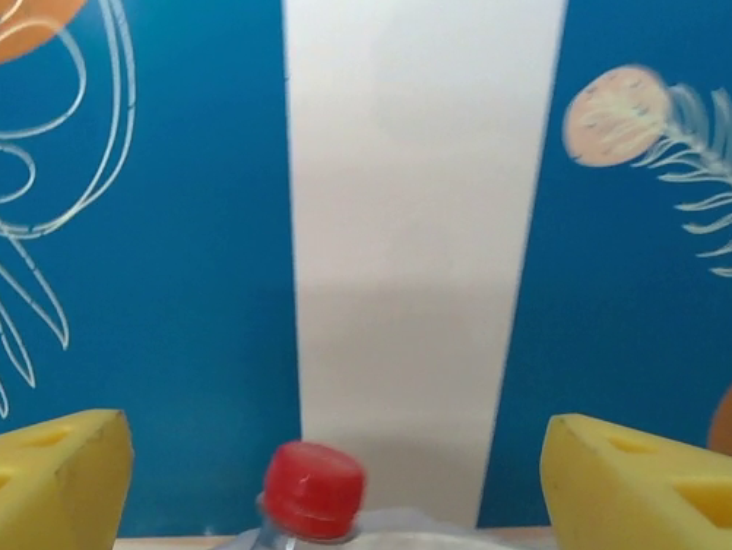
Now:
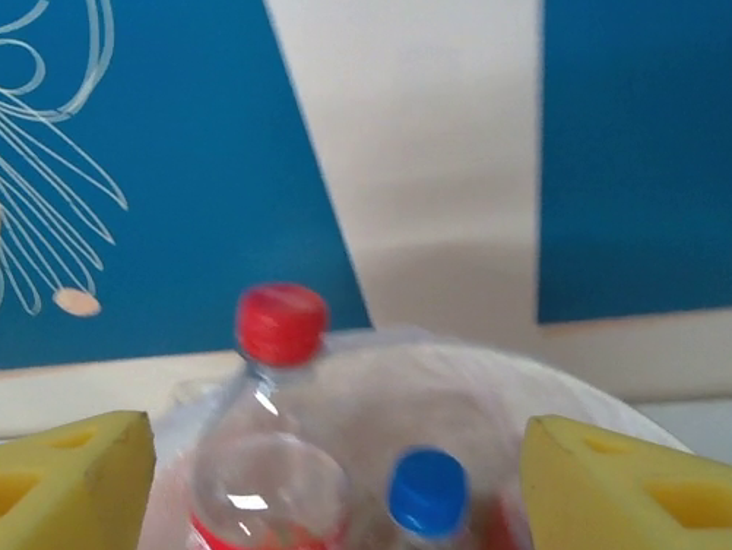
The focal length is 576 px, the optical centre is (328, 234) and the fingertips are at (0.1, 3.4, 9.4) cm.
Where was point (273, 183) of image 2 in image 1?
[242, 343]
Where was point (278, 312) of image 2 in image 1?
[319, 473]
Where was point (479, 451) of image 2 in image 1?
out of view
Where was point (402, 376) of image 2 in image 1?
out of view
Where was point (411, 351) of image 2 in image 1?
[409, 540]
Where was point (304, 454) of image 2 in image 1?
out of view
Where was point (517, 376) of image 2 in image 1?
out of view
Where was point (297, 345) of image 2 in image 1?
[335, 516]
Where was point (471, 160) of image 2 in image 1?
[442, 349]
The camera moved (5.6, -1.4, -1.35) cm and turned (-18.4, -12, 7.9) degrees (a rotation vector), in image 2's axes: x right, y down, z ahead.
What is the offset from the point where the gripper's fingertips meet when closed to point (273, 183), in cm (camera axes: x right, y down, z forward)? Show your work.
In image 1: (242, 343)
Lens distortion: small
Corrected for the turn = (242, 343) rotated by (18.4, 12, -7.9) degrees = (367, 158)
Shift in x = 367 − 273 = 94 px
Pixels from centre = 367 − 328 = 39 px
Depth = (focal length × move right − pixels from centre × move ahead) ÷ shift = (576 × 5.6 − 39 × (-1.35)) ÷ 94 = (3225.6 − (-52.65)) ÷ 94 = 3278.25 ÷ 94 = 34.9 cm
Right of the camera = (x − centre x) × depth ÷ focal length = (273 − 328) × 34.9 ÷ 576 = -3.3 cm
Down from the camera = (y − centre y) × depth ÷ focal length = (183 − 234) × 34.9 ÷ 576 = -3.1 cm
Offset = (right, down, depth) − fingertips = (-3.3, -3.1, 34.9) − (0.1, 3.4, 9.4) = (-3.4, -6.5, 25.5) cm
If I closed now, would that point be between the fingertips? no
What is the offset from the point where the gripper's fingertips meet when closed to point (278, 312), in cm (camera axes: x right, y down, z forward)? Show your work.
In image 1: (319, 473)
Lens distortion: small
Corrected for the turn = (319, 473) rotated by (18.4, 12, -7.9) degrees = (457, 269)
Shift in x = 457 − 278 = 179 px
Pixels from centre = 457 − 328 = 129 px
Depth = (focal length × move right − pixels from centre × move ahead) ÷ shift = (576 × 5.6 − 129 × (-1.35)) ÷ 179 = (3225.6 − (-174.15)) ÷ 179 = 3399.75 ÷ 179 = 19.0 cm
Right of the camera = (x − centre x) × depth ÷ focal length = (278 − 328) × 19.0 ÷ 576 = -1.6 cm
Down from the camera = (y − centre y) × depth ÷ focal length = (312 − 234) × 19.0 ÷ 576 = 2.6 cm
Offset = (right, down, depth) − fingertips = (-1.6, 2.6, 19.0) − (0.1, 3.4, 9.4) = (-1.7, -0.8, 9.6) cm
If I closed now, would that point be between the fingertips? no
